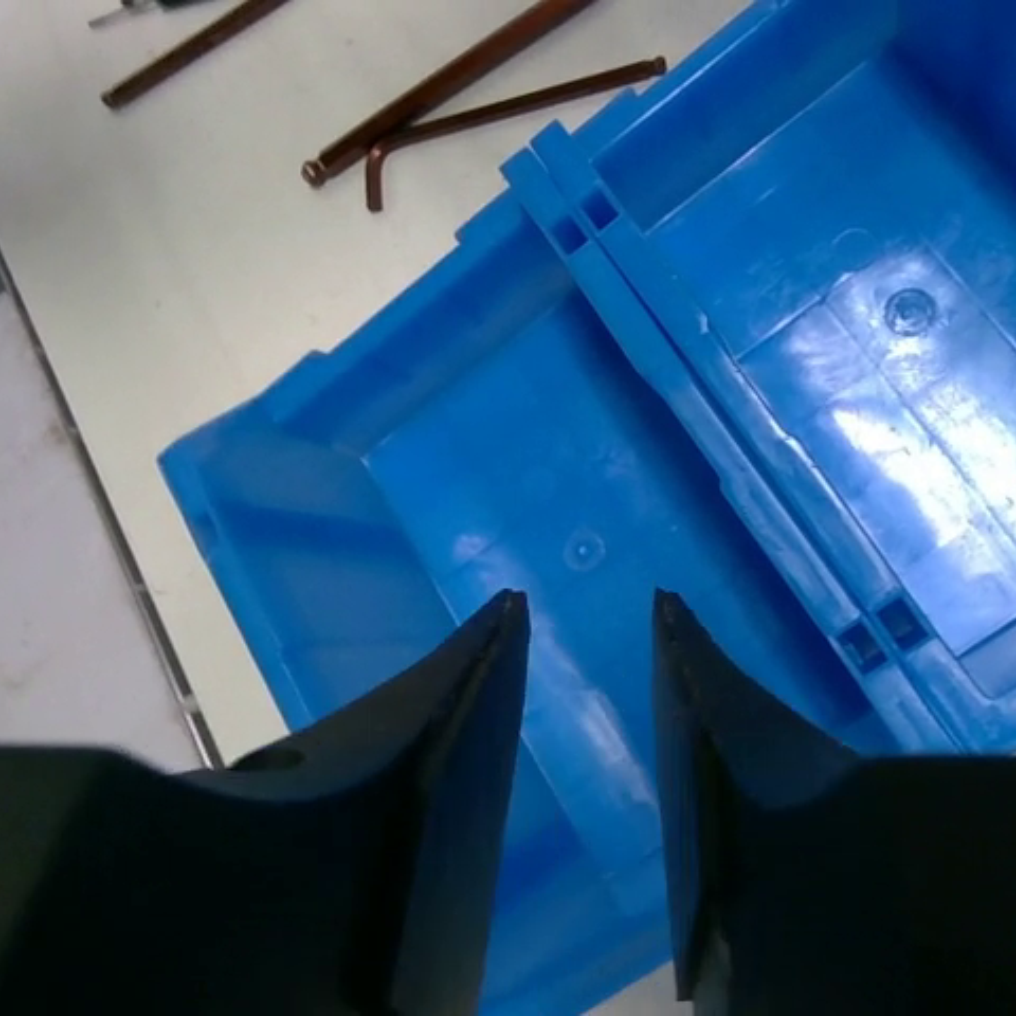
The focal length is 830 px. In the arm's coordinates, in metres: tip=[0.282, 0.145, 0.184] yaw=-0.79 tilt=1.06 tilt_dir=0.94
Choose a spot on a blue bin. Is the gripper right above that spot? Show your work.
Blue bin: at (879, 339)
Going straight down, the gripper lands at: (734, 630)
Gap right in the picture ≈ 0.056 m
Gap up in the picture ≈ 0.106 m
Picture right, in the arm's axes = (cos(yaw), sin(yaw)) = (cos(-0.79), sin(-0.79)) = (0.704, -0.710)
Picture up, in the arm's axes = (-sin(yaw), cos(yaw)) = (0.710, 0.704)
Move = gap right × picture right + gap up × picture up = 0.056 × (0.704, -0.710) + 0.106 × (0.710, 0.704) = (0.115, 0.035) m
Goal = tip + move = (0.282, 0.145) + (0.115, 0.035) = (0.397, 0.180) m
Distance to move = √(0.115² + 0.035²) = 0.120 m
Lined up (within 0.02 m)? 0.120 ≥ 0.02, so no
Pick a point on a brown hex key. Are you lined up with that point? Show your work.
Brown hex key: at (521, 106)
Going straight down, the gripper lands at: (734, 630)
Gap right in the picture ≈ -0.089 m
Gap up in the picture ≈ 0.227 m
Picture right, in the arm's axes = (cos(yaw), sin(yaw)) = (cos(-0.79), sin(-0.79)) = (0.704, -0.710)
Picture up, in the arm's axes = (-sin(yaw), cos(yaw)) = (0.710, 0.704)
Move = gap right × picture right + gap up × picture up = -0.089 × (0.704, -0.710) + 0.227 × (0.710, 0.704) = (0.099, 0.223) m
Goal = tip + move = (0.282, 0.145) + (0.099, 0.223) = (0.381, 0.368) m
Distance to move = √(0.099² + 0.223²) = 0.244 m
Lined up (within 0.02 m)? 0.244 ≥ 0.02, so no
